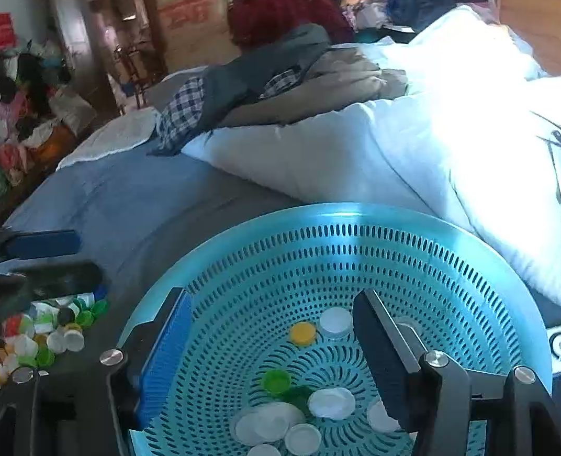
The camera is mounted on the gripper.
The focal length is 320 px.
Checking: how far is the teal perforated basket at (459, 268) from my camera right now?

0.288 m from the camera.

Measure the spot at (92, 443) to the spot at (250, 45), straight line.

They're about 1.693 m apart.

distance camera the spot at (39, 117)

Estimated at 1.493 m.

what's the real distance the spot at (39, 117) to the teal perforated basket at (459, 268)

About 2.179 m.

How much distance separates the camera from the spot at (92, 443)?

Roughly 0.045 m.

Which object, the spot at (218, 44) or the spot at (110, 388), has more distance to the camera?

That's the spot at (218, 44).

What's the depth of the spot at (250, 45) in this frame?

Estimated at 1.435 m.

